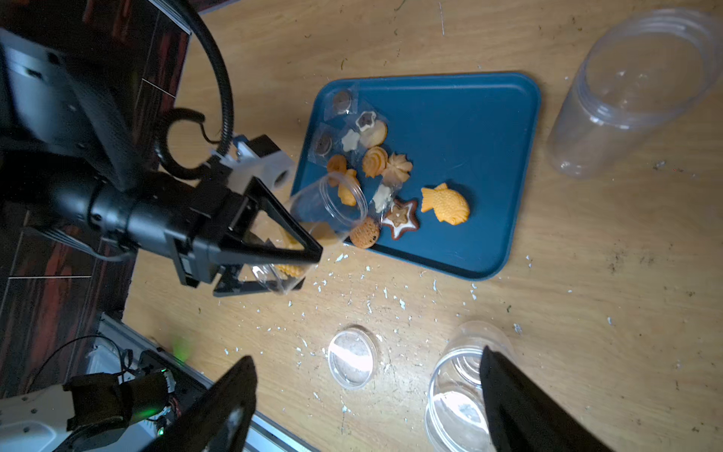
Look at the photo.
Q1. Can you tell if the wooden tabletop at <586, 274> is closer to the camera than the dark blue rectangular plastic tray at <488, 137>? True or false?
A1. true

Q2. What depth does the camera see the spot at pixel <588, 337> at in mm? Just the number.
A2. 232

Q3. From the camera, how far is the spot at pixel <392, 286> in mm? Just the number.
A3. 317

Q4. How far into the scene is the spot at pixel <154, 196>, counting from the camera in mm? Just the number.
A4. 175

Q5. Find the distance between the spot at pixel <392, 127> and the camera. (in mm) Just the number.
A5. 347

